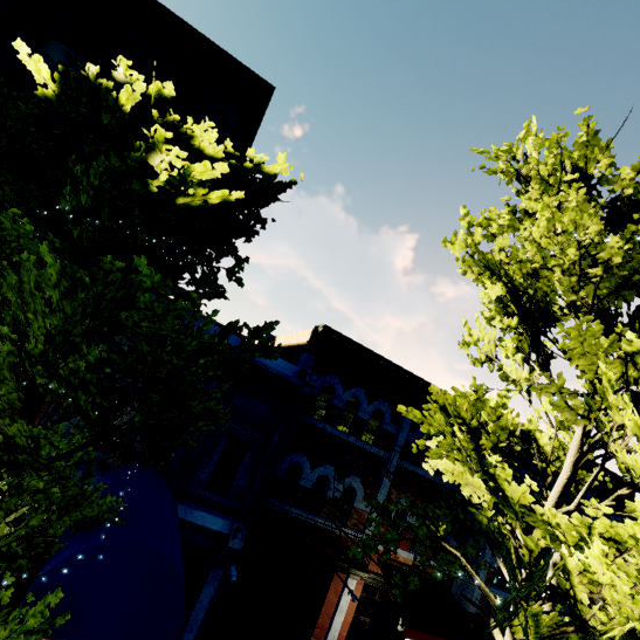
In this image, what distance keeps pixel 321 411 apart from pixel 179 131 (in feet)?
28.5

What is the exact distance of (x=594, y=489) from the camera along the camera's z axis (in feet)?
49.0

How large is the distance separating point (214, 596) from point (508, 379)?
1013 cm

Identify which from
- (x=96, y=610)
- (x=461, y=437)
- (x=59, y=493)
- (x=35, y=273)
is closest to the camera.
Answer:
(x=35, y=273)

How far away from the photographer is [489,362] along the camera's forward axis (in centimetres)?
1304

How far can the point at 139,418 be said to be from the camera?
18.1 feet

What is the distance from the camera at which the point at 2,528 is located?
5.76m

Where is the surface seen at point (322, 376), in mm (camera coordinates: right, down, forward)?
(68, 1723, 11658)

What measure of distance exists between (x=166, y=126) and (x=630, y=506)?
874 centimetres

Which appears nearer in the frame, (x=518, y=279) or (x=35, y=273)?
(x=35, y=273)

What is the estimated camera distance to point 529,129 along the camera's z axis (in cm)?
1027

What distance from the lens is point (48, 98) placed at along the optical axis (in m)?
4.30

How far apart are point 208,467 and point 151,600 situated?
4.23 metres

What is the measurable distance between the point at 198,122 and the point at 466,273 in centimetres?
801

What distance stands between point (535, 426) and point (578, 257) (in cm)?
401

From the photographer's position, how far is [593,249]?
8.15 m

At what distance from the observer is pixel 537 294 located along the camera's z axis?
8254 mm

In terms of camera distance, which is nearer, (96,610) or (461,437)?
(96,610)

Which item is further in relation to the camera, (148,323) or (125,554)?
(125,554)

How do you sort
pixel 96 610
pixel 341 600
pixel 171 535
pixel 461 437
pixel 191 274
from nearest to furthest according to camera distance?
pixel 96 610 → pixel 171 535 → pixel 191 274 → pixel 461 437 → pixel 341 600

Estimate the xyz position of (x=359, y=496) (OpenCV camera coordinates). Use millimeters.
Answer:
(1225, 5443, 11732)

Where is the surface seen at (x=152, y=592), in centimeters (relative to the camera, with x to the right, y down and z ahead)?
(-223, 362, 505)

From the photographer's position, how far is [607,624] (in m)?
6.32
